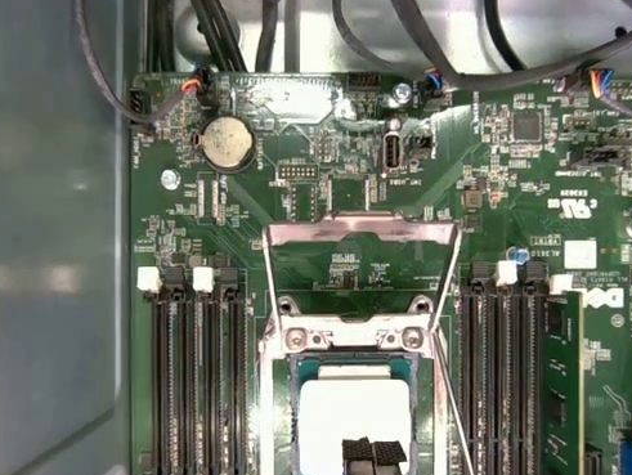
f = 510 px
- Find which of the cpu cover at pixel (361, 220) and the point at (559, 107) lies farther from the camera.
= point at (559, 107)
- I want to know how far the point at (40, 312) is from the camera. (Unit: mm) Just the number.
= 150
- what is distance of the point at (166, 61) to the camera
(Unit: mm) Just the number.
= 227
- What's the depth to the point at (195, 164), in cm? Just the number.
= 21.2
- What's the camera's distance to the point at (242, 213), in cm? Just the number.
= 21.0
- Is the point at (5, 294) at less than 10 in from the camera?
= yes
